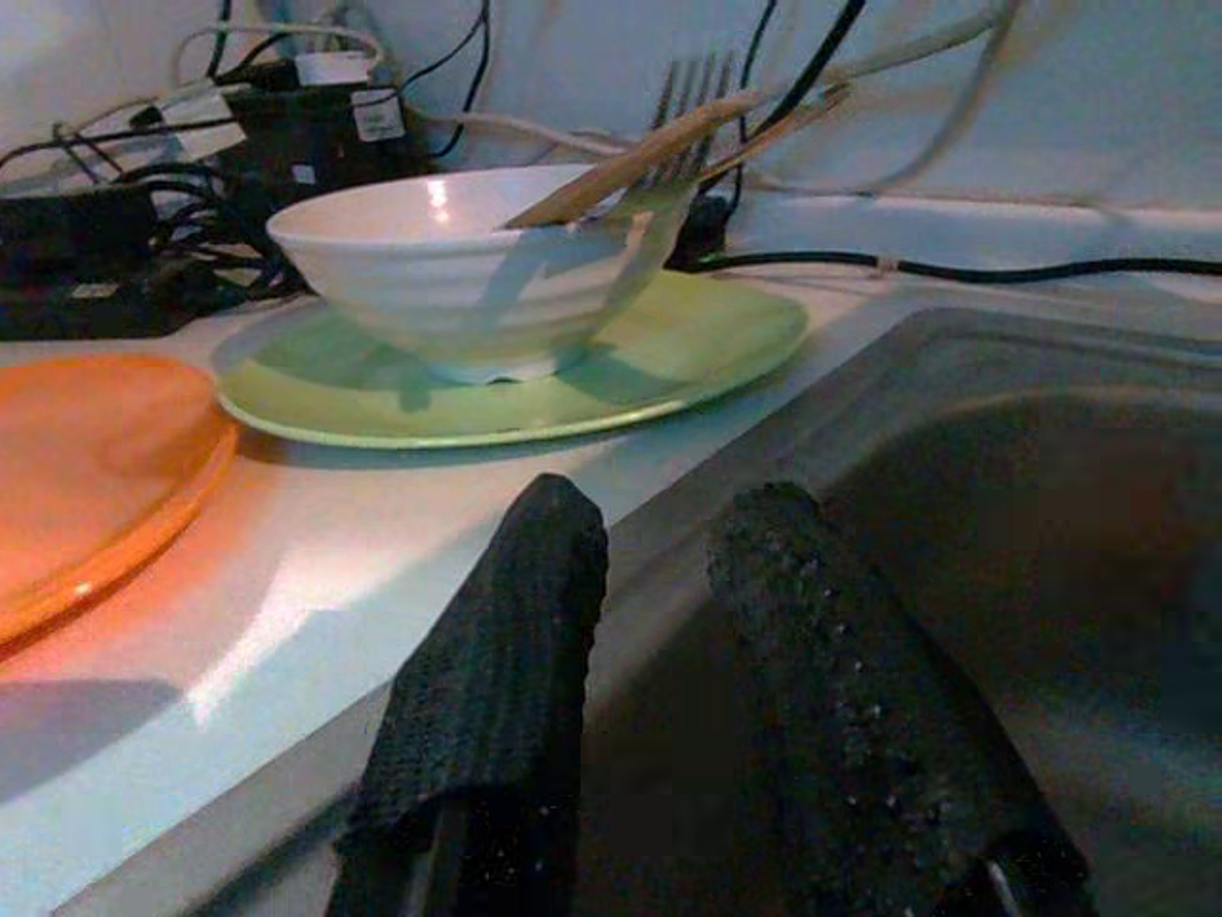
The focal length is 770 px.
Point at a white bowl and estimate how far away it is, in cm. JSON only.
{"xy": [493, 304], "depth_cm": 25.0}
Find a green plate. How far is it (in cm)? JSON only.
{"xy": [697, 335], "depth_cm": 31.8}
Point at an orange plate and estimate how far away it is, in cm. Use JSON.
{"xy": [117, 444], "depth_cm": 26.1}
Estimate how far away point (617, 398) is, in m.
0.284
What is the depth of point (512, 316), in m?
0.256
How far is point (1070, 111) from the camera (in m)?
0.341
